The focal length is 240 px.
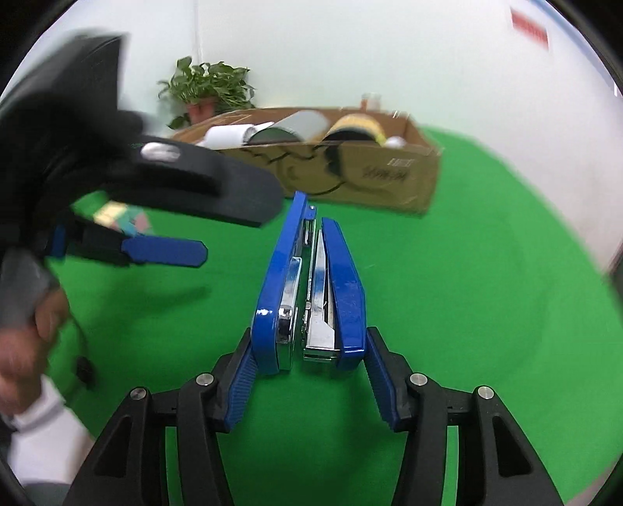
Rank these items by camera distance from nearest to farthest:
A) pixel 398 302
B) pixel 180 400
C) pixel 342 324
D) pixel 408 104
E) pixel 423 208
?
pixel 180 400 → pixel 342 324 → pixel 398 302 → pixel 423 208 → pixel 408 104

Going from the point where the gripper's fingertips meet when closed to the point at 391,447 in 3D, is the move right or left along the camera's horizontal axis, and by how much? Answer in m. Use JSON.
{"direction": "right", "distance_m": 0.045}

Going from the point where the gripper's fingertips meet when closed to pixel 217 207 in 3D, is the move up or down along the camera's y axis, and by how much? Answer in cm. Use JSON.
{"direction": "up", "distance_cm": 5.3}

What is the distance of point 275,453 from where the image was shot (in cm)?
10.5

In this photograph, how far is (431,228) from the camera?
250 millimetres

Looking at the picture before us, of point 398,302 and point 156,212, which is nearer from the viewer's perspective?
point 398,302

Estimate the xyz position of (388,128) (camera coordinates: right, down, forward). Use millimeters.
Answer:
(179, -326, 460)

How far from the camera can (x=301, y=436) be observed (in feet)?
0.368

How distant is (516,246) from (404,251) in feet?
0.595

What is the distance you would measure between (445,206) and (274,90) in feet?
3.377

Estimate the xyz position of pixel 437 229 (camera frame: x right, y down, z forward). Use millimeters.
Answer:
(147, -49, 248)

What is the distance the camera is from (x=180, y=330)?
16.1 cm

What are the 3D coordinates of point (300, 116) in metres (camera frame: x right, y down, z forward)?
(-0.013, -0.219, 0.291)

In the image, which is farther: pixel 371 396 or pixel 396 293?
pixel 396 293

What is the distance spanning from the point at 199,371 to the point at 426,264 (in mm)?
207

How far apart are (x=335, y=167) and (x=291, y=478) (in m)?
0.270

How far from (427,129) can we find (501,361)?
37.57 inches

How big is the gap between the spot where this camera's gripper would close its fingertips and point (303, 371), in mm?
29

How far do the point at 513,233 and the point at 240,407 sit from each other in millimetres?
371

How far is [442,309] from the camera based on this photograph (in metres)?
0.171

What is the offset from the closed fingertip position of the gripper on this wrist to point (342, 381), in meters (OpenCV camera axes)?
(0.019, 0.030, 0.007)

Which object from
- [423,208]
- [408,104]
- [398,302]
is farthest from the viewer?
[408,104]

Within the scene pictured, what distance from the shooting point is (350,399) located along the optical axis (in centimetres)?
12.7

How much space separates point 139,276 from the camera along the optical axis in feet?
0.655

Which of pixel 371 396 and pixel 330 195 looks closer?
pixel 371 396

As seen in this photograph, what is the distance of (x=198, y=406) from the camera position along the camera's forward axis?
0.061 meters

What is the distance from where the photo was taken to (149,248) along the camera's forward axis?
129 mm
